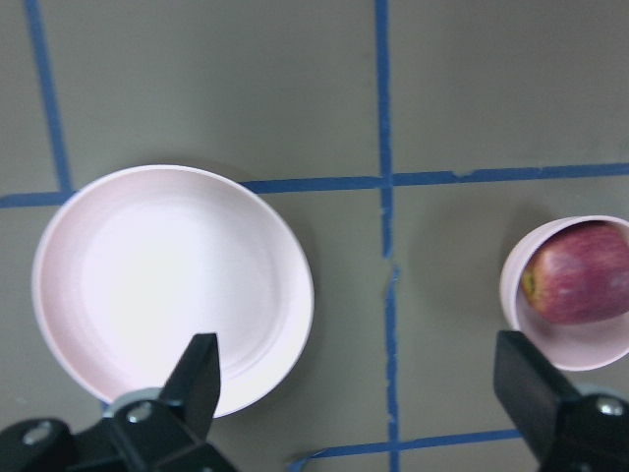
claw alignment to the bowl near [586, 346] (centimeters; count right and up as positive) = (19.3, -9.1)
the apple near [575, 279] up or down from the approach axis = down
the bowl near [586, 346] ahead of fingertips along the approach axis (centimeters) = 19.4
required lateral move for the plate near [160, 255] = left
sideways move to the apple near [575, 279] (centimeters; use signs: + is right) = 15.7
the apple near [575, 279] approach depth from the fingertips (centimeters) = 15.5
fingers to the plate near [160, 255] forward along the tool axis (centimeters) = 18.7
